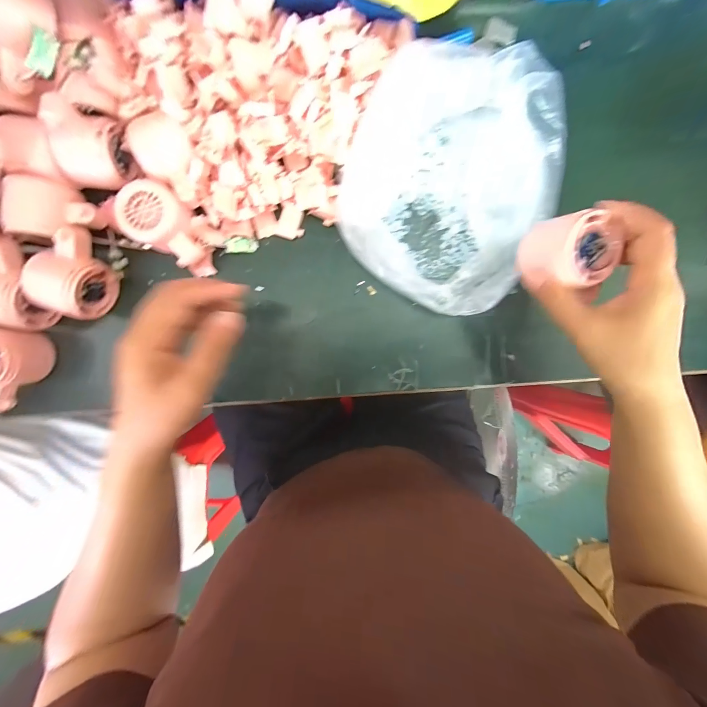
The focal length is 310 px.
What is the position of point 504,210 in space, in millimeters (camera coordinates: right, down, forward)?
(157, -148, 320)

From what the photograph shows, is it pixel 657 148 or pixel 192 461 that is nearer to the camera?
pixel 657 148

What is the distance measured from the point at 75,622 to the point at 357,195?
0.45 m

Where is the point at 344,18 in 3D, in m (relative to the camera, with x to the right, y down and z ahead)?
(-0.007, -0.279, 0.258)

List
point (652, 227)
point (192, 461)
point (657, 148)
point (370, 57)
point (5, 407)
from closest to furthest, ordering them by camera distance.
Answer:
point (652, 227) → point (370, 57) → point (5, 407) → point (657, 148) → point (192, 461)

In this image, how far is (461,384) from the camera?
35.4 cm

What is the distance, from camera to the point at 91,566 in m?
0.25

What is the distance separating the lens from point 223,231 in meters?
0.33

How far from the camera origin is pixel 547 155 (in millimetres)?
291

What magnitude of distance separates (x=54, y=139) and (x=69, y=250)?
0.10 meters

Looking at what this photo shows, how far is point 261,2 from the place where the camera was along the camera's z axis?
0.25 meters

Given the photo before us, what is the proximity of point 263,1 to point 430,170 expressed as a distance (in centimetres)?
19.6

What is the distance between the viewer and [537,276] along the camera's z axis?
255 mm

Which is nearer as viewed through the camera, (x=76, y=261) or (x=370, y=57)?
(x=370, y=57)

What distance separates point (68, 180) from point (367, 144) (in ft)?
0.97

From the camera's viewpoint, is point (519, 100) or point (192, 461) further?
point (192, 461)

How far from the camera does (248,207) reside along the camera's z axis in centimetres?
31.7

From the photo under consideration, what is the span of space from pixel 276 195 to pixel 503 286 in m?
0.26

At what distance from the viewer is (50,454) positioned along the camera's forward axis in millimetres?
433

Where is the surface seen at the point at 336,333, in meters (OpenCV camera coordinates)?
(-0.019, -0.023, 0.359)

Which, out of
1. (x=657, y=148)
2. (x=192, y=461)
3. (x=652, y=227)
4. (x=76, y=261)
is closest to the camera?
(x=652, y=227)

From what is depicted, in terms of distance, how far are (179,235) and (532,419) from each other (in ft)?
3.73

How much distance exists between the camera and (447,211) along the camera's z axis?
334mm
